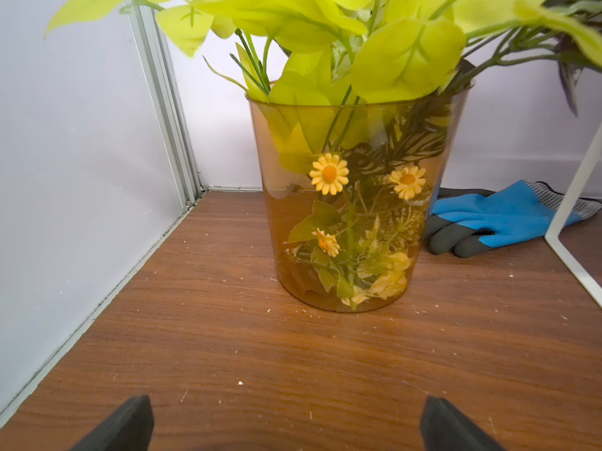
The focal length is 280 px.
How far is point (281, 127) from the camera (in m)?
0.187
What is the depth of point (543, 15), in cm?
8.7
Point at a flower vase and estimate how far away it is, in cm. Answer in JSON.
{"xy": [351, 161], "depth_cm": 18.6}
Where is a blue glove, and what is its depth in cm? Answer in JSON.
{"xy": [477, 222], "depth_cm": 31.1}
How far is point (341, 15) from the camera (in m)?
0.115
